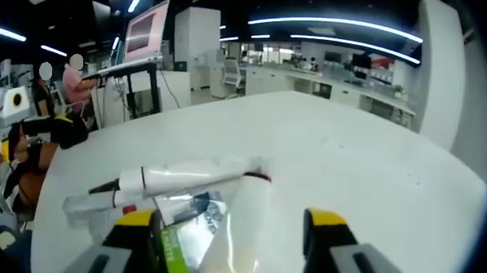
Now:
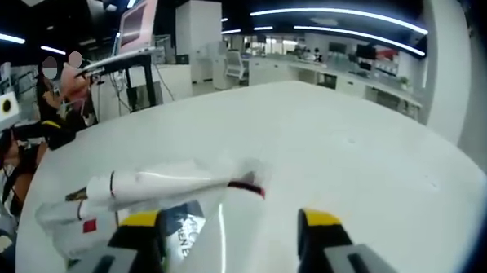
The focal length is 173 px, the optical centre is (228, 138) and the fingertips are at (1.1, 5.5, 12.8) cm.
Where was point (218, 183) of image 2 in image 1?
[233, 176]
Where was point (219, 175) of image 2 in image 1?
[233, 170]
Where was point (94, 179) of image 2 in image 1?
[125, 172]
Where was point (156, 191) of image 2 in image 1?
[182, 182]
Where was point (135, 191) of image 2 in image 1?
[165, 182]
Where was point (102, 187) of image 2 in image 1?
[134, 178]
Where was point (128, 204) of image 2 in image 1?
[158, 193]
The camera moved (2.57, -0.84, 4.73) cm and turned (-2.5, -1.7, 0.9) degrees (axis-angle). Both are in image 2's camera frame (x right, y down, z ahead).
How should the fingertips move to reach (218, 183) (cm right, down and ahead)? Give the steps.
Same point in image 1: (233, 176)
Lens distortion: small
With the camera's turn undone = (233, 176) rotated by (2.5, 1.7, -0.9) degrees = (239, 168)
Shift in x = 239 − 218 = 21 px
Pixels from centre = 239 − 228 = 11 px
Depth = (focal length × move right − pixels from centre × move ahead) ÷ shift = (173 × 2.57 − 11 × 4.73) ÷ 21 = (444.61 − 52.03) ÷ 21 = 392.58 ÷ 21 = 18.7 cm
Right of the camera = (x − centre x) × depth ÷ focal length = (218 − 228) × 18.7 ÷ 173 = -1.1 cm
Down from the camera = (y − centre y) × depth ÷ focal length = (183 − 138) × 18.7 ÷ 173 = 4.9 cm
From the fingertips = (right, down, depth) − fingertips = (-1.1, 4.9, 18.7) − (1.1, 5.5, 12.8) = (-2.2, -0.6, 5.9) cm
Between the fingers? no
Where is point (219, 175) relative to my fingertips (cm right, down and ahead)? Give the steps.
Same point in image 1: (233, 170)
Lens distortion: small
With the camera's turn undone = (233, 170) rotated by (2.5, 1.7, -0.9) degrees = (239, 162)
Shift in x = 239 − 219 = 20 px
Pixels from centre = 239 − 228 = 11 px
Depth = (focal length × move right − pixels from centre × move ahead) ÷ shift = (173 × 2.57 − 11 × 4.73) ÷ 20 = (444.61 − 52.03) ÷ 20 = 392.58 ÷ 20 = 19.6 cm
Right of the camera = (x − centre x) × depth ÷ focal length = (219 − 228) × 19.6 ÷ 173 = -1.0 cm
Down from the camera = (y − centre y) × depth ÷ focal length = (175 − 138) × 19.6 ÷ 173 = 4.2 cm
From the fingertips = (right, down, depth) − fingertips = (-1.0, 4.2, 19.6) − (1.1, 5.5, 12.8) = (-2.1, -1.3, 6.8) cm
Between the fingers? no
